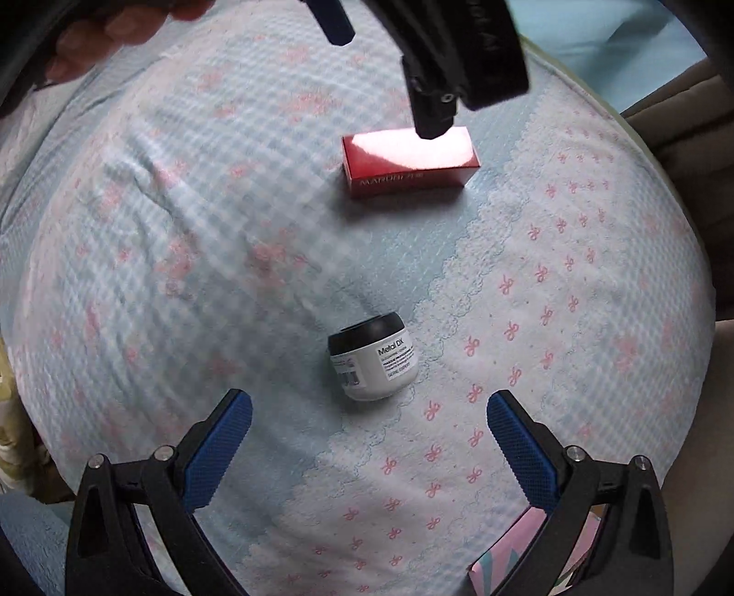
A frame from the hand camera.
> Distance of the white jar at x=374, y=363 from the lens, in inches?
around 7 inches
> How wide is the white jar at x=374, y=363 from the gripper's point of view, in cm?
around 5 centimetres
